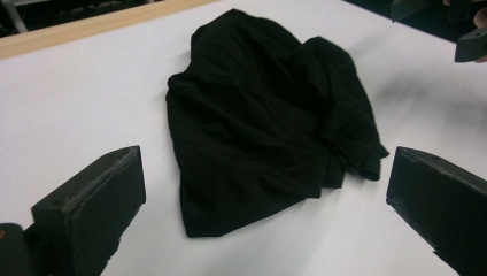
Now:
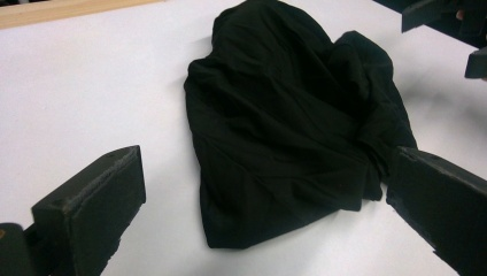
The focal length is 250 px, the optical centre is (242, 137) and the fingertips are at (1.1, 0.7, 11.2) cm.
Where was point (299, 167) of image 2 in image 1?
[266, 163]
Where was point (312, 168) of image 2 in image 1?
[278, 163]
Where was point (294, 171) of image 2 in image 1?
[261, 167]
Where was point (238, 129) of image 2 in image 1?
[212, 133]
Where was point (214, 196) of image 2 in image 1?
[191, 193]
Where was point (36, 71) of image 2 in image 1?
[33, 95]
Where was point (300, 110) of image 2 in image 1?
[266, 113]
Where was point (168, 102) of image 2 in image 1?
[152, 114]
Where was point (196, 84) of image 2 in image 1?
[175, 96]
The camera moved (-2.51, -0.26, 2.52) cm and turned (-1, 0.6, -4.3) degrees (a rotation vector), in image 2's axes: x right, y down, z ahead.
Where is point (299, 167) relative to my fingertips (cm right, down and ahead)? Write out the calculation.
In image 1: (266, 163)
Lens distortion: small
With the camera's turn undone = (266, 163) rotated by (1, -0.6, 4.3) degrees = (261, 160)
Shift in x = 261 − 299 = -38 px
Pixels from centre = 261 − 242 = 19 px
Depth = (focal length × move right − pixels from centre × move ahead) ÷ shift = (250 × (-2.51) − 19 × 2.52) ÷ (-38) = (-627.5 − 47.88) ÷ (-38) = -675.38 ÷ (-38) = 17.8 cm
Right of the camera = (x − centre x) × depth ÷ focal length = (299 − 242) × 17.8 ÷ 250 = 4.1 cm
Down from the camera = (y − centre y) × depth ÷ focal length = (167 − 137) × 17.8 ÷ 250 = 2.1 cm
From the fingertips = (right, down, depth) − fingertips = (4.1, 2.1, 17.8) − (1.1, 0.7, 11.2) = (3.0, 1.4, 6.6) cm
Between the fingers? no
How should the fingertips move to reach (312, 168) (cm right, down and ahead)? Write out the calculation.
In image 1: (278, 163)
Lens distortion: small
With the camera's turn undone = (278, 163) rotated by (1, -0.6, 4.3) degrees = (273, 161)
Shift in x = 273 − 312 = -39 px
Pixels from centre = 273 − 242 = 31 px
Depth = (focal length × move right − pixels from centre × move ahead) ÷ shift = (250 × (-2.51) − 31 × 2.52) ÷ (-39) = (-627.5 − 78.12) ÷ (-39) = -705.62 ÷ (-39) = 18.1 cm
Right of the camera = (x − centre x) × depth ÷ focal length = (312 − 242) × 18.1 ÷ 250 = 5.1 cm
Down from the camera = (y − centre y) × depth ÷ focal length = (168 − 137) × 18.1 ÷ 250 = 2.2 cm
From the fingertips = (right, down, depth) − fingertips = (5.1, 2.2, 18.1) − (1.1, 0.7, 11.2) = (4.0, 1.5, 6.9) cm
Between the fingers? no
